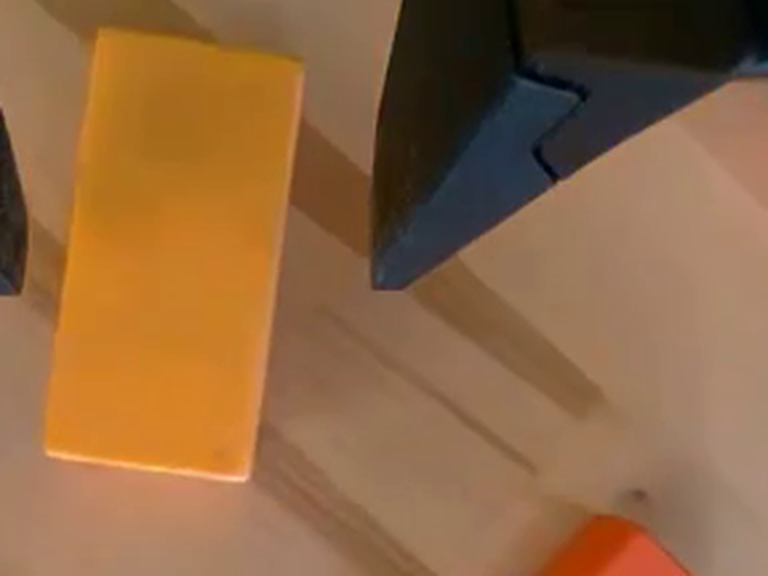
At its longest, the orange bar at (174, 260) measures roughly 2.4 inches.
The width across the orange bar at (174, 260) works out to 1.2 inches.
